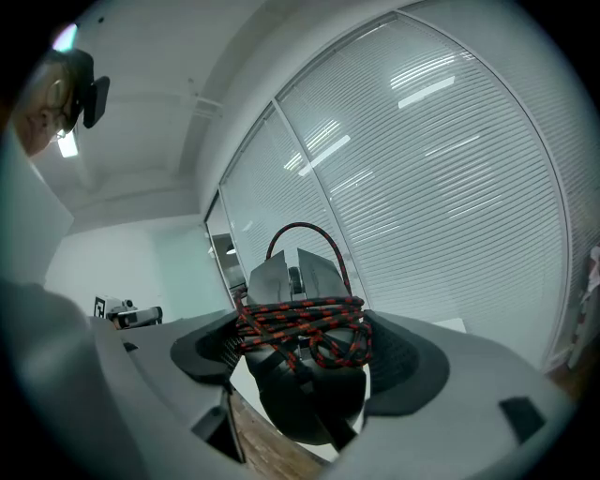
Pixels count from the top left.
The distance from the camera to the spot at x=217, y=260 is 2141 millimeters.
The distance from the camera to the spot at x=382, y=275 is 654 millimeters.
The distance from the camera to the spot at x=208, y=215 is 2038 millimeters.
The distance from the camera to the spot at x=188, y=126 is 1435 millimeters.
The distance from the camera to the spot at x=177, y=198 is 1970 millimeters.
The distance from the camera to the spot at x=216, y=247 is 2336 millimeters.
